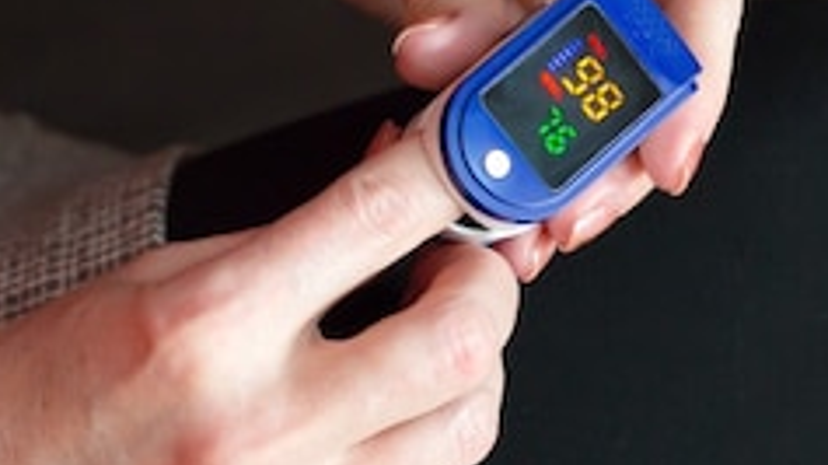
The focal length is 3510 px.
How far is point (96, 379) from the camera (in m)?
0.686
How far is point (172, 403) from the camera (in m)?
0.679
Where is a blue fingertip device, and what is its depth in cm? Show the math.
Position in the image: (557, 103)
Edges: (459, 197), (658, 8)
Apparent size = √((658 − 459)² + (197 − 8)²) = 274 px
True size ≈ 5.4 cm
Depth = focal length × true size ÷ apparent size = 3510 × 5.4 ÷ 274 = 69.2 cm
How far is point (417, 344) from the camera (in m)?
0.677
